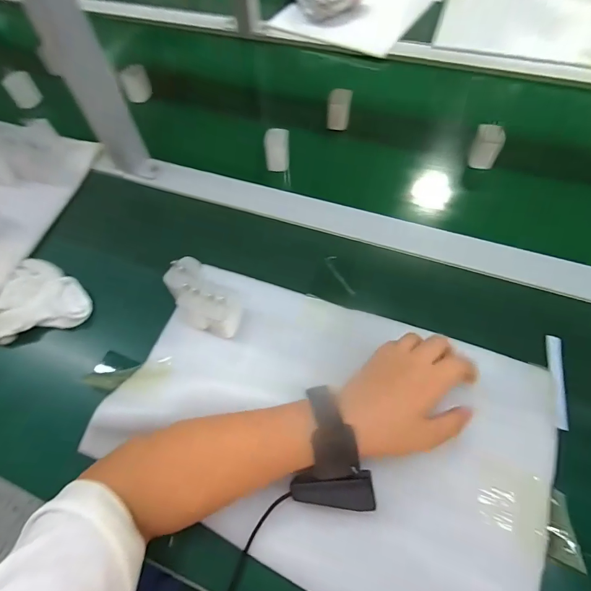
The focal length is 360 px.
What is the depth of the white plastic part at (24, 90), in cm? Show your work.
Opposite edges: (10, 71), (33, 108)
Real size ~ 8.2 cm
Apparent size = sqrt((33 - 10)**2 + (108 - 71)**2) = 44 px
Depth = focal length * real size / apparent size = 360 * 8.2 / 44 = 67.1 cm
